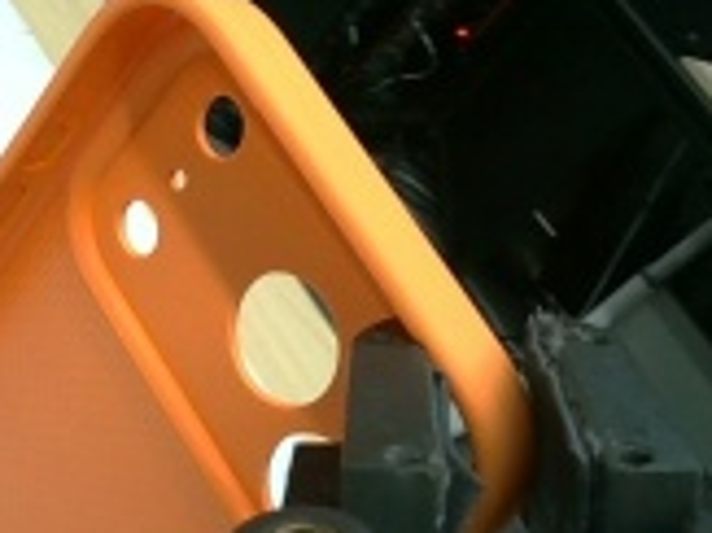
Give the depth of the orange silicone phone case near (111, 386) relative to the camera. No need to be exact.
13 centimeters

Compared with the point at (526, 264), is the point at (155, 299) farther from the camera?
no

What distance is the point at (54, 447) from the camera at? No need to be exact.
14 centimeters

